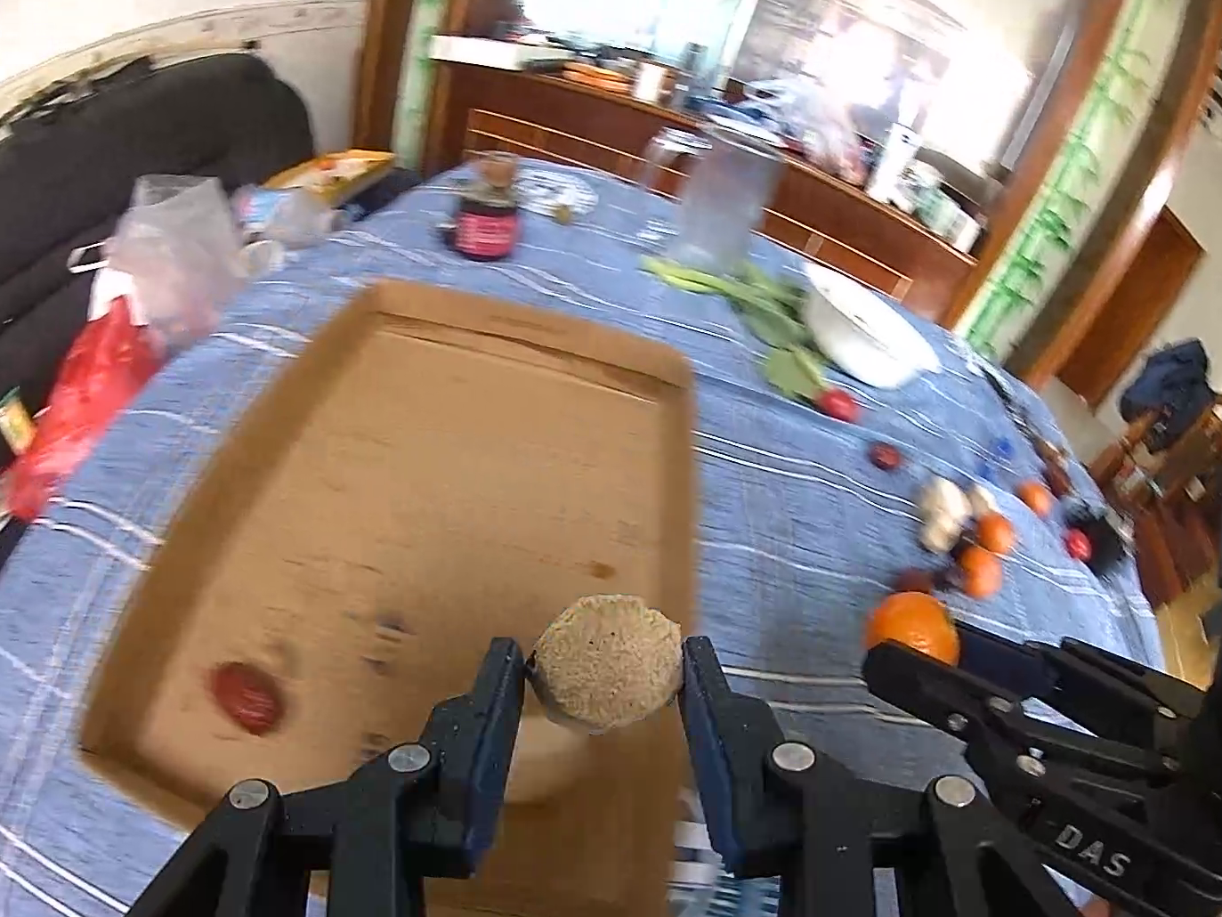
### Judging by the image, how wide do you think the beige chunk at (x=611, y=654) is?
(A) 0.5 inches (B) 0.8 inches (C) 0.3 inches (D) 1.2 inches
(D) 1.2 inches

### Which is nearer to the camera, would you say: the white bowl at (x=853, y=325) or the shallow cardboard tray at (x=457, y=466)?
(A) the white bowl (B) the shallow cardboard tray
(B) the shallow cardboard tray

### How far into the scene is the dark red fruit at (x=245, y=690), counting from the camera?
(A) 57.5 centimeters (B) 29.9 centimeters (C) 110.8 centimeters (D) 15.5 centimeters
(D) 15.5 centimeters

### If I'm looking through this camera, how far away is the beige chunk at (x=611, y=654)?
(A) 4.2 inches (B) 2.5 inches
(A) 4.2 inches

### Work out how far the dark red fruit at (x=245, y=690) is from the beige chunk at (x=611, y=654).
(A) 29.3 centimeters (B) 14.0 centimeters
(B) 14.0 centimeters

